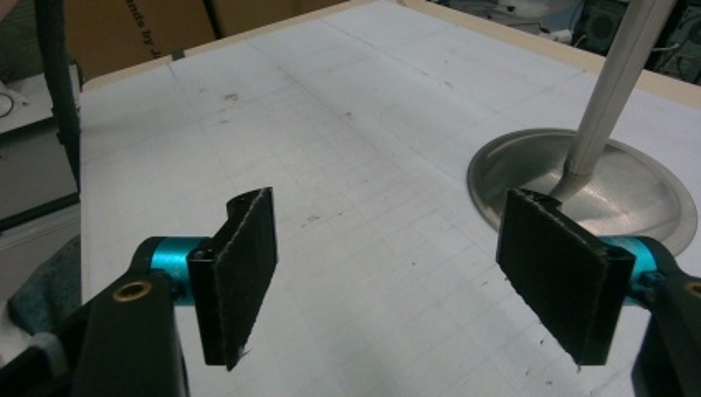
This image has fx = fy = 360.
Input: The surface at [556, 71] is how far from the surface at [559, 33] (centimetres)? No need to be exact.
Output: About 150cm.
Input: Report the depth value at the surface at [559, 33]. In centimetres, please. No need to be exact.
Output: About 158cm.
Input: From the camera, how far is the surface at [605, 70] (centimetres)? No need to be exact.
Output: About 20cm.
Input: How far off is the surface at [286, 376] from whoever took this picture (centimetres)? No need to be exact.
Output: About 19cm.
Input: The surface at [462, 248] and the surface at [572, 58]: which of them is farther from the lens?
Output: The surface at [572, 58].
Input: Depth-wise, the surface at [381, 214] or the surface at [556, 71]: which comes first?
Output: The surface at [381, 214].
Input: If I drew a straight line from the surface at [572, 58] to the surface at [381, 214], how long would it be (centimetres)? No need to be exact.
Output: About 32cm.
